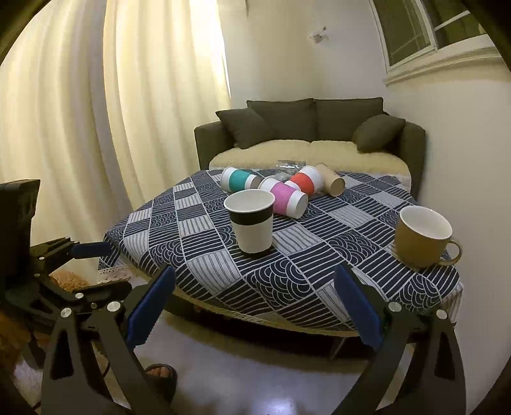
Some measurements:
Operator: Against the tan mug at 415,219 as a reference, what is the depth of the brown paper cup at 334,183 relative to the camera? Answer farther or closer.
Robot: Farther.
Operator: Depth from the camera, the brown paper cup at 334,183 as reference: is the black-banded white paper cup at 251,208 closer or farther?
Robot: Closer.
Operator: Seen from the wrist camera, is moving the brown paper cup at 334,183 toward the black-banded white paper cup at 251,208 a move to the right or to the left?
Robot: Left.
Operator: Which side is the black-banded white paper cup at 251,208 on compared to the tan mug in the image, right or left?
Robot: Left.
Operator: Is the width of the black-banded white paper cup at 251,208 smaller than 91 millimetres? Yes or no?
Robot: Yes.
